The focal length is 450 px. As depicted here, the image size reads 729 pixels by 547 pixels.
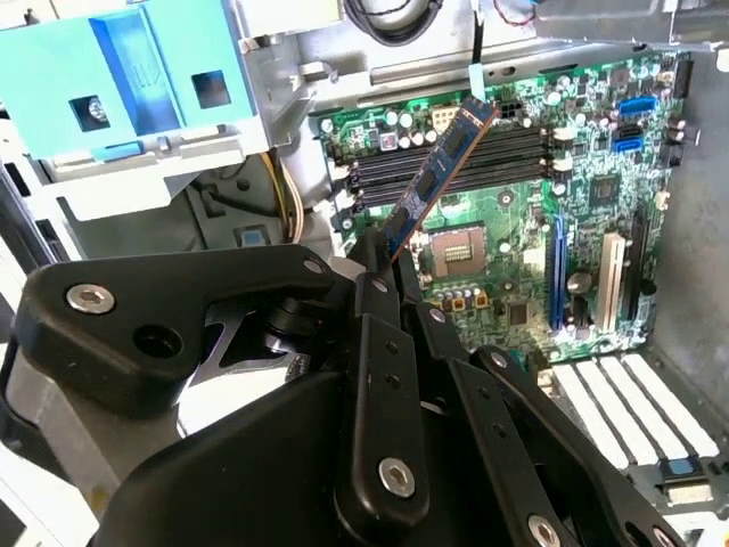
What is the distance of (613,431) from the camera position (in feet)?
1.097

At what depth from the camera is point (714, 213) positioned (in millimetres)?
292

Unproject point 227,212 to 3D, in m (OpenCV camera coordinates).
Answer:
(-0.104, -0.046, 0.343)

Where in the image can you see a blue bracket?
(138, 80)

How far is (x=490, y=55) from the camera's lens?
29.7cm

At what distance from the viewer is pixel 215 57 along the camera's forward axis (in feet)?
0.474

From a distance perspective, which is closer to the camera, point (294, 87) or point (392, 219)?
point (392, 219)

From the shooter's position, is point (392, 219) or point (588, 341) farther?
point (588, 341)

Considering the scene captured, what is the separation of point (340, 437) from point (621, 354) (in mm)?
408

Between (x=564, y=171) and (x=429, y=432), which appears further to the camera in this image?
(x=564, y=171)

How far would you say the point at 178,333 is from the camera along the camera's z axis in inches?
2.85

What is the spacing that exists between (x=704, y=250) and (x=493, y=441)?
0.316m

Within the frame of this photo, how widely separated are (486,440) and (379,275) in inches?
2.51

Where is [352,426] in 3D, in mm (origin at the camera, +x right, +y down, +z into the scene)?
(-2, 24, 70)

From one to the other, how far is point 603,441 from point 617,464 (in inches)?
0.77

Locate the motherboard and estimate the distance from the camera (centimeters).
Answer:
(513, 228), 34.2 centimeters

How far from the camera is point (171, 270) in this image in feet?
0.276

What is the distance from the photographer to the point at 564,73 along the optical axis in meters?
0.290

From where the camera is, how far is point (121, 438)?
64mm

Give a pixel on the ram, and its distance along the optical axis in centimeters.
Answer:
(439,171), 14.3 centimeters
